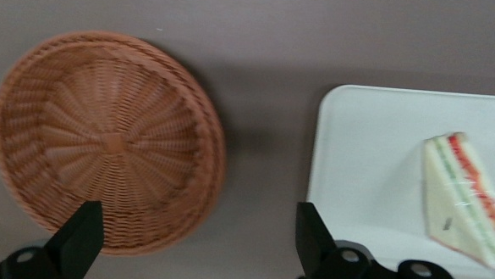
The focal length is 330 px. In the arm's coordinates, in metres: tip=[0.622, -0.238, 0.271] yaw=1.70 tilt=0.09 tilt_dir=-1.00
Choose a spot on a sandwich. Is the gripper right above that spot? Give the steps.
Sandwich: at (461, 193)
Going straight down, the gripper lands at: (233, 98)
Offset right in the image ≈ 0.268 m
Offset up in the image ≈ -0.101 m
Image right, in the arm's axes = (cos(yaw), sin(yaw)) = (cos(1.70), sin(1.70)) = (-0.129, 0.992)
Image up, in the arm's axes = (-sin(yaw), cos(yaw)) = (-0.992, -0.129)
Move = offset right * image right + offset up * image up = 0.268 * (-0.129, 0.992) + (-0.101) * (-0.992, -0.129) = (0.066, 0.279) m
Target = tip + move = (0.622, -0.238) + (0.066, 0.279) = (0.688, 0.041) m
Distance to move = sqrt(0.066^2 + 0.279^2) = 0.287 m
Lined up (within 0.02 m)? 0.287 >= 0.02, so no
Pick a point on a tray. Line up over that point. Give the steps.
Tray: at (360, 189)
Going straight down, the gripper lands at: (233, 98)
Offset right in the image ≈ 0.171 m
Offset up in the image ≈ -0.125 m
Image right, in the arm's axes = (cos(yaw), sin(yaw)) = (cos(1.70), sin(1.70)) = (-0.129, 0.992)
Image up, in the arm's axes = (-sin(yaw), cos(yaw)) = (-0.992, -0.129)
Move = offset right * image right + offset up * image up = 0.171 * (-0.129, 0.992) + (-0.125) * (-0.992, -0.129) = (0.102, 0.186) m
Target = tip + move = (0.622, -0.238) + (0.102, 0.186) = (0.724, -0.052) m
Distance to move = sqrt(0.102^2 + 0.186^2) = 0.212 m
Lined up already (within 0.02 m)? 0.212 >= 0.02, so no
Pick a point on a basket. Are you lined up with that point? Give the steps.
Basket: at (105, 139)
Going straight down, the gripper lands at: (233, 98)
Offset right in the image ≈ -0.172 m
Offset up in the image ≈ -0.056 m
Image right, in the arm's axes = (cos(yaw), sin(yaw)) = (cos(1.70), sin(1.70)) = (-0.129, 0.992)
Image up, in the arm's axes = (-sin(yaw), cos(yaw)) = (-0.992, -0.129)
Move = offset right * image right + offset up * image up = -0.172 * (-0.129, 0.992) + (-0.056) * (-0.992, -0.129) = (0.078, -0.163) m
Target = tip + move = (0.622, -0.238) + (0.078, -0.163) = (0.700, -0.401) m
Distance to move = sqrt(0.078^2 + (-0.163)^2) = 0.181 m
Lined up (within 0.02 m)? 0.181 >= 0.02, so no
